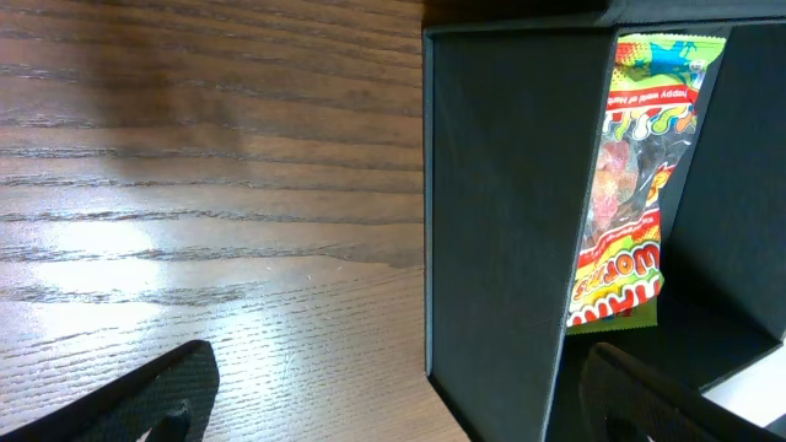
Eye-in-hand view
**Question:** What would it take, sideways and vertically, for the arm to point at the gummy packet at 661,60 (mm)?
**Answer:** Right 123 millimeters, then up 59 millimeters

**Question:** How deep is the gummy packet at 661,60 relative to the fingertips, in the gripper's pointing direction (mm)?
**Answer:** 126 millimeters

